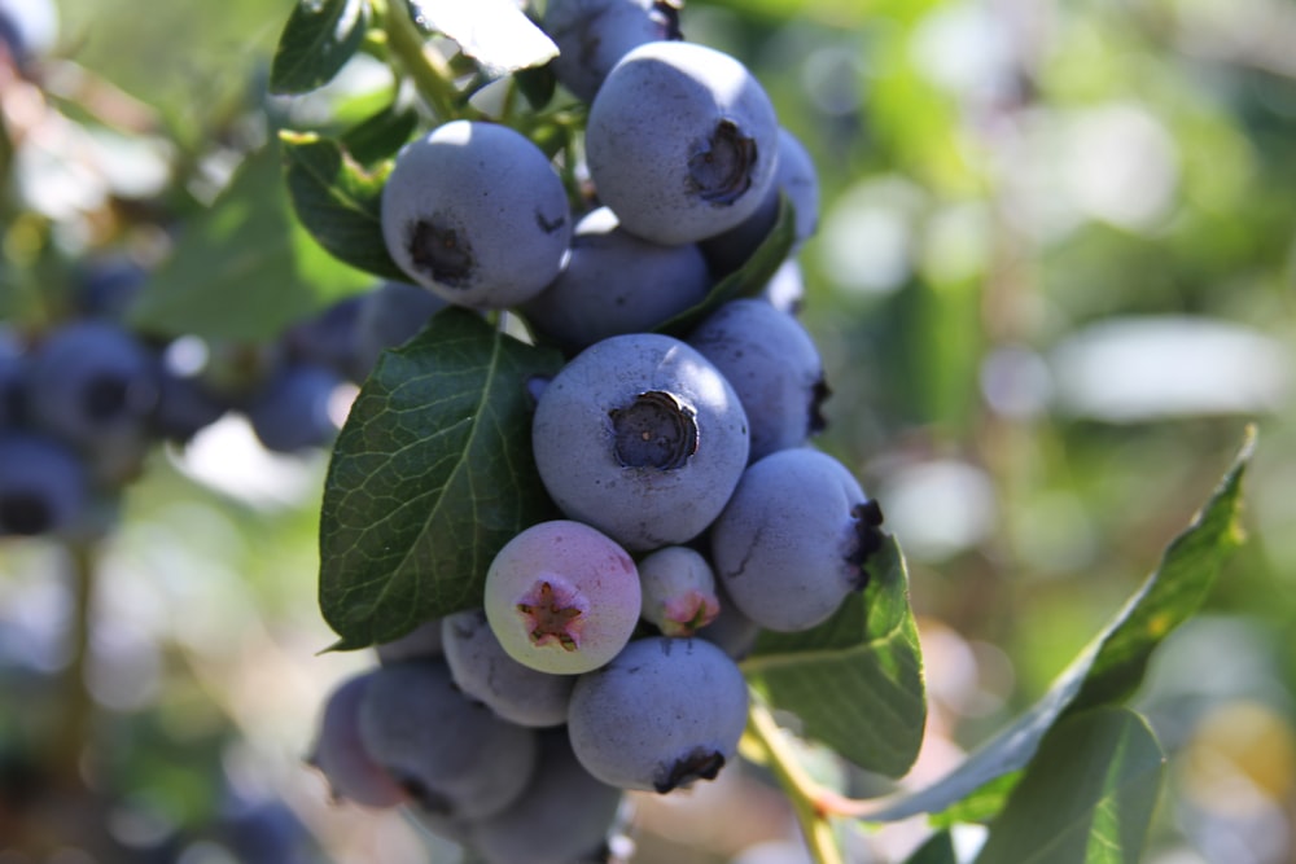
Check whether the width of the blueberry at (640, 439) is under 3 cm.
A: No B: Yes
=> B
Set the gripper width for the unripe pink blueberry at (563, 597): how wide is it? Give it in centimetres. No need to be exact.
=> 1 cm.
What's the spatial distance between the blueberry leaf at (1094, 663) and the unripe pink blueberry at (563, 597)?
A: 3 cm B: 5 cm C: 9 cm D: 16 cm
=> B
